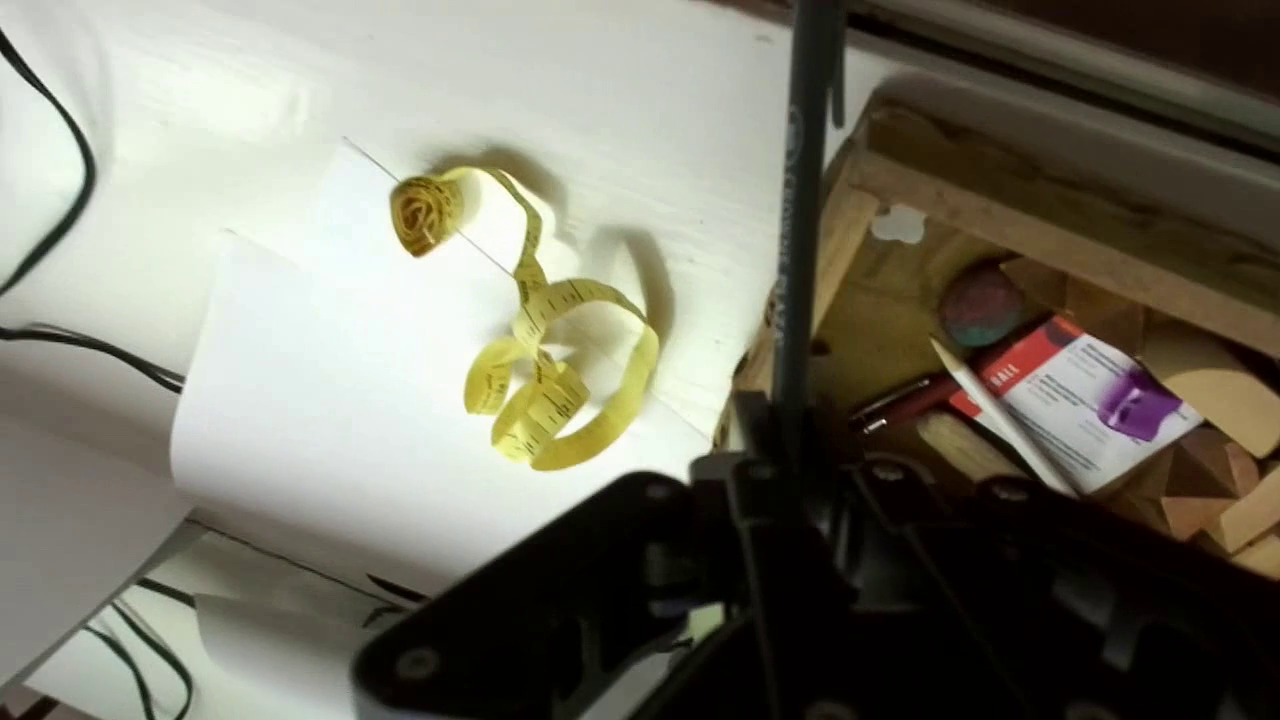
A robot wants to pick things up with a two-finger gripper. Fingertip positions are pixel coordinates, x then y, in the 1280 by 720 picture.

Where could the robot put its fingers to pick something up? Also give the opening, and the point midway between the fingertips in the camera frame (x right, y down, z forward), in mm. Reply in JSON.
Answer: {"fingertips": [[484, 234], [593, 346]], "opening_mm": 75, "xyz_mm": [-52, -35, 359]}

